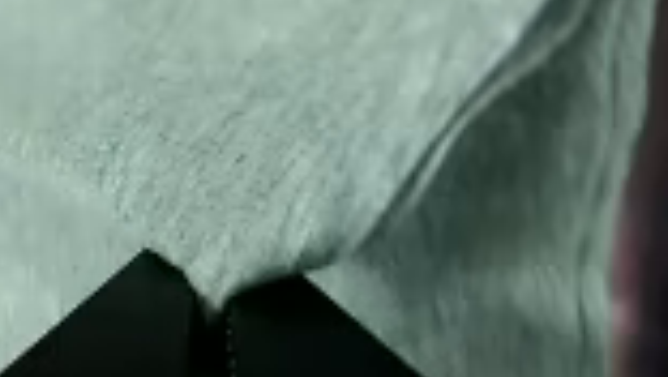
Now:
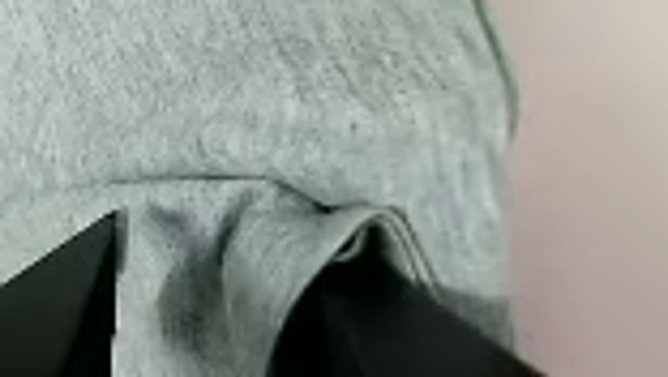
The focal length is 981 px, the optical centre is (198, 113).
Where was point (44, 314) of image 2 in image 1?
on the gripper
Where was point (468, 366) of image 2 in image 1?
on the gripper
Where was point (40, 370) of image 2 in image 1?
on the gripper
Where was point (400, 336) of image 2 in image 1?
on the gripper
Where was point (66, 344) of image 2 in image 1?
on the gripper
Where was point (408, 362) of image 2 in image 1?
on the gripper
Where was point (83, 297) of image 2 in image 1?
on the gripper
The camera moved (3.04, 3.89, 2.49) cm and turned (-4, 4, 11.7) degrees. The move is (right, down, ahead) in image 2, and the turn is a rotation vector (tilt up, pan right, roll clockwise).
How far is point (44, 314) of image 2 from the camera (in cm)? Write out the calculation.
Match in image 1: it moves with the camera, so can't triangulate
Depth by eye ≈ 15.0 cm
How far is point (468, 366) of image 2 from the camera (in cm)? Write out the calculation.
Match in image 1: it moves with the camera, so can't triangulate
Depth by eye ≈ 13.5 cm
